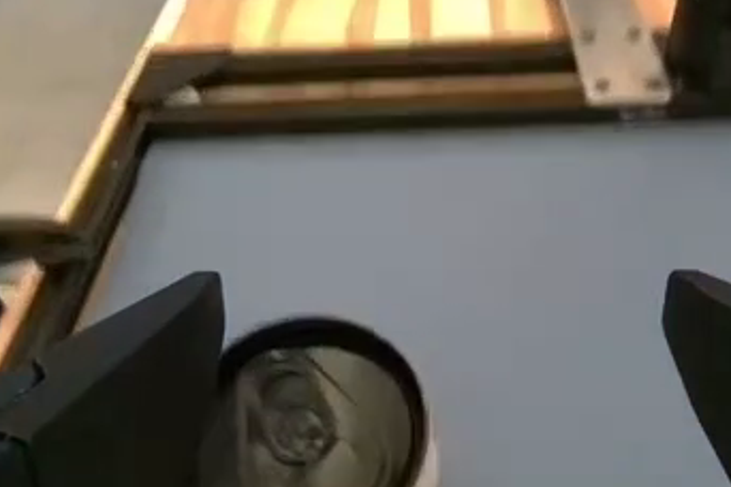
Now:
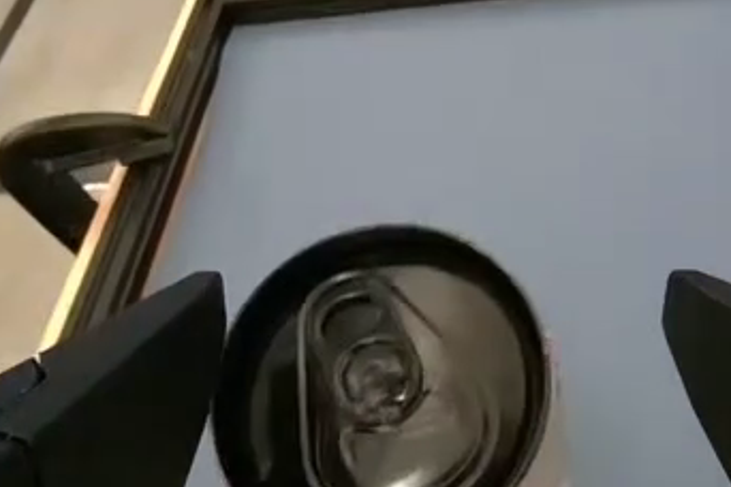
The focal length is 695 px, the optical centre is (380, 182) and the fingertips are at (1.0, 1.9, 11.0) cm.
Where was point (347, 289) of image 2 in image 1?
[279, 363]
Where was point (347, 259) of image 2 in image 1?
[278, 341]
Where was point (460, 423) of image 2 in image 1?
[362, 464]
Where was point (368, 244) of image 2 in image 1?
[295, 331]
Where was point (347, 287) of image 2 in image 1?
[279, 362]
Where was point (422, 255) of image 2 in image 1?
[335, 340]
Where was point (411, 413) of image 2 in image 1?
[326, 455]
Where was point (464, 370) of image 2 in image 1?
[367, 426]
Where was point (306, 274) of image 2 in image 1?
[249, 349]
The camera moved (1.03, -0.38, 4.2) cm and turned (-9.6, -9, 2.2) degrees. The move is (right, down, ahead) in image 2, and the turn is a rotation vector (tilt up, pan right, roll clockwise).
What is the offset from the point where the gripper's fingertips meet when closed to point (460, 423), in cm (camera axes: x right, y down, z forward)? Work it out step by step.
Same point in image 1: (362, 464)
Lens distortion: small
Corrected for the turn = (362, 464) rotated by (9.6, 9, -2.2) degrees = (478, 336)
Shift in y = 336 − 423 = -87 px
Pixels from centre = 336 − 182 = 154 px
Depth = (focal length × move down − pixels from centre × move ahead) ÷ shift = (695 × (-0.38) − 154 × 4.2) ÷ (-87) = (-264.1 − 646.8) ÷ (-87) = -910.9 ÷ (-87) = 10.5 cm
Right of the camera = (x − centre x) × depth ÷ focal length = (460 − 380) × 10.5 ÷ 695 = 1.2 cm
Down from the camera = (y − centre y) × depth ÷ focal length = (423 − 182) × 10.5 ÷ 695 = 3.6 cm
From the fingertips = (right, down, depth) − fingertips = (1.2, 3.6, 10.5) − (1.0, 1.9, 11.0) = (0.2, 1.7, -0.5) cm
Between the fingers? maybe
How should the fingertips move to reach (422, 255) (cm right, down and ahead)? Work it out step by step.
Same point in image 1: (335, 340)
Lens distortion: small
Corrected for the turn = (335, 340) rotated by (9.6, 9, -2.2) degrees = (448, 221)
Shift in y = 221 − 255 = -34 px
Pixels from centre = 221 − 182 = 39 px
Depth = (focal length × move down − pixels from centre × move ahead) ÷ shift = (695 × (-0.38) − 39 × 4.2) ÷ (-34) = (-264.1 − 163.8) ÷ (-34) = -427.9 ÷ (-34) = 12.6 cm
Right of the camera = (x − centre x) × depth ÷ focal length = (422 − 380) × 12.6 ÷ 695 = 0.8 cm
Down from the camera = (y − centre y) × depth ÷ focal length = (255 − 182) × 12.6 ÷ 695 = 1.3 cm
From the fingertips = (right, down, depth) − fingertips = (0.8, 1.3, 12.6) − (1.0, 1.9, 11.0) = (-0.2, -0.6, 1.6) cm
Between the fingers? no
